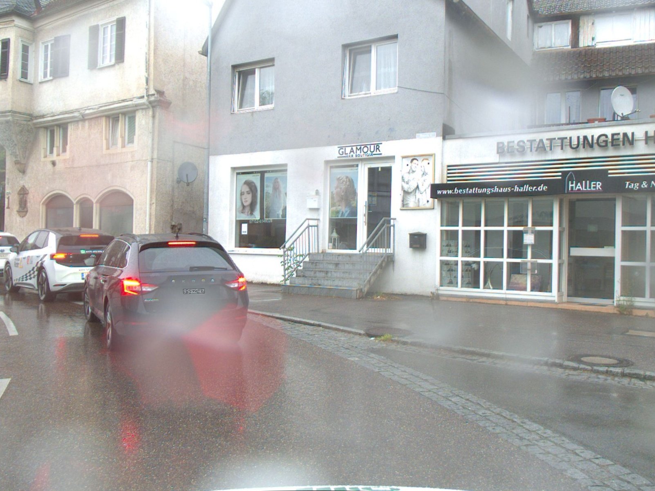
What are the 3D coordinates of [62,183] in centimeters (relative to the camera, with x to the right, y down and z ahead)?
(-1006, -224, 2490)

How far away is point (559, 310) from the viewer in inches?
535

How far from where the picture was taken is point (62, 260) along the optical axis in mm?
13907

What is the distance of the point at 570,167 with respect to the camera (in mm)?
14338

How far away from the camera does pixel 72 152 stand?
24531 millimetres

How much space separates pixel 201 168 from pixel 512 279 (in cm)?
1252

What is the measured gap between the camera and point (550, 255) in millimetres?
14798

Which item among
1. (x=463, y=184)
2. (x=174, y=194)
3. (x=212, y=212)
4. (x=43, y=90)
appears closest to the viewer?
(x=463, y=184)

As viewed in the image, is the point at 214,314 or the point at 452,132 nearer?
the point at 214,314

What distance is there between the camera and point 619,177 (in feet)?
43.1

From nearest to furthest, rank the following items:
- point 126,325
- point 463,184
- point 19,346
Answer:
point 126,325, point 19,346, point 463,184

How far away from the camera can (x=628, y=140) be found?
532 inches

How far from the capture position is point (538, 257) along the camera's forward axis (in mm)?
14190

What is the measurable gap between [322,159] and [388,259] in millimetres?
3436

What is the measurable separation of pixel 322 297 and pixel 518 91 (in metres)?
10.7

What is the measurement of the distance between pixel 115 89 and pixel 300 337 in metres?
15.8

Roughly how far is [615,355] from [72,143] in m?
21.3

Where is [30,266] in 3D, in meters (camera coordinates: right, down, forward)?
(-6.76, 0.46, 14.94)

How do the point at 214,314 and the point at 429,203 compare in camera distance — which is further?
the point at 429,203

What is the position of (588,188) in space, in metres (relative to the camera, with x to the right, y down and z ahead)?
(5.25, -1.10, 13.39)

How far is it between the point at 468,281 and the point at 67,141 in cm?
1690

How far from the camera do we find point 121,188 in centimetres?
2266
